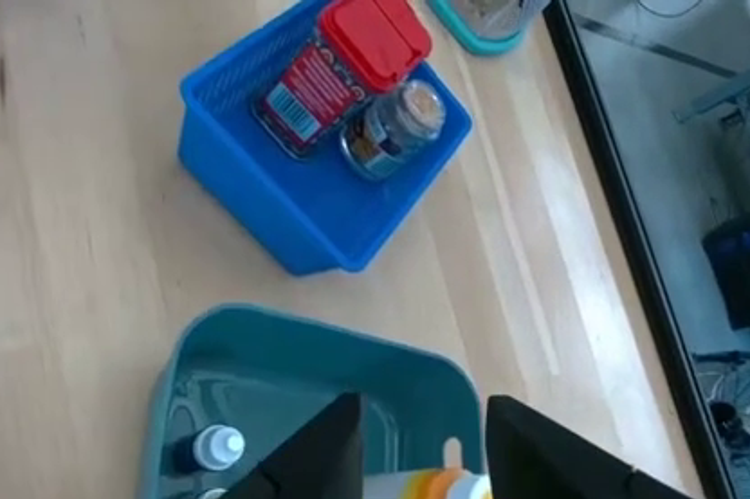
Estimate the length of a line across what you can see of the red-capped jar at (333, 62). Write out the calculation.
True span ~ 3.9 cm
Edges: (312, 37), (366, 102)
Span in the image = sqrt((366 - 312)**2 + (102 - 37)**2) = 85 px
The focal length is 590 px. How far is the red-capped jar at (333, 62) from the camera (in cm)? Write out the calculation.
Depth = focal length * true span / span in the image = 590 * 3.9 / 85 = 27.1 cm
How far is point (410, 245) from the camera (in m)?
0.381
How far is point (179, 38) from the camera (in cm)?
32.0
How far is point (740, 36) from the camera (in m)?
3.832
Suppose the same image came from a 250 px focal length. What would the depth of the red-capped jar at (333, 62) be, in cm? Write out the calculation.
Depth = focal length * true span / span in the image = 250 * 3.9 / 85 = 11.5 cm
